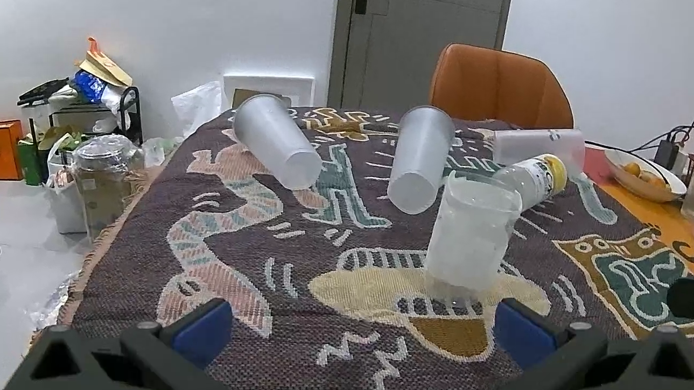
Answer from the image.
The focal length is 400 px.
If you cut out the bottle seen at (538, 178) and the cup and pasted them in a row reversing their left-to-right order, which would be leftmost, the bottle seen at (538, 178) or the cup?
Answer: the bottle
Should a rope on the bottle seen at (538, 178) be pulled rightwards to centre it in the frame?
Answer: no
